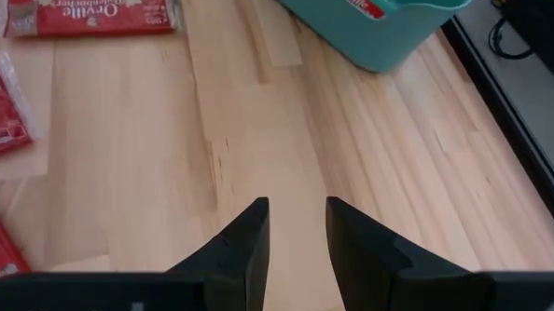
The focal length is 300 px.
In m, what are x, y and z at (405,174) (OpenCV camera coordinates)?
(0.144, 0.022, 0.341)

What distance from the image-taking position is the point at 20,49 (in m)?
0.30

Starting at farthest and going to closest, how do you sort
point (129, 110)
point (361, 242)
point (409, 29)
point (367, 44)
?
point (367, 44), point (409, 29), point (129, 110), point (361, 242)

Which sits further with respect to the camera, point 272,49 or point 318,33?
point 318,33

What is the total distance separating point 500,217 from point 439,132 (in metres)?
0.12

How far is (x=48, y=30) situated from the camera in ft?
0.98

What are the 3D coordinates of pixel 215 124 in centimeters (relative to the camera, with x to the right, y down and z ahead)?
(-6.4, -3.2, 31.3)

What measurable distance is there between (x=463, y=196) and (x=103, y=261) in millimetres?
371

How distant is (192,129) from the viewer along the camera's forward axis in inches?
11.98

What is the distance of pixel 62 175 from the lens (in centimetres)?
25.8

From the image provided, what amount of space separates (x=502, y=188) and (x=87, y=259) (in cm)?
44.4

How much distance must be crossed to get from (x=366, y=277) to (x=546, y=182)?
16.83 inches

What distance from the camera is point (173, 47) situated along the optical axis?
1.122ft

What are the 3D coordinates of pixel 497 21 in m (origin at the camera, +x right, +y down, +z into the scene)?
(1.441, -0.875, 1.981)

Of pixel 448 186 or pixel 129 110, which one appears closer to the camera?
pixel 129 110

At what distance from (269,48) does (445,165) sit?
255mm

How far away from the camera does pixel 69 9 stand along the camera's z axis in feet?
1.03

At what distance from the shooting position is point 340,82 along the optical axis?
0.38 metres

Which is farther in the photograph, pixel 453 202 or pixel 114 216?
pixel 453 202

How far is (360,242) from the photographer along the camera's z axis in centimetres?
7.3

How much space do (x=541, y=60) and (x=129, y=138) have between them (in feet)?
8.25

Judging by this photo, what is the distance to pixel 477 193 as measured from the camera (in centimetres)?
35.3

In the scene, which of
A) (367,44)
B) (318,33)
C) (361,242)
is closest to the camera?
(361,242)
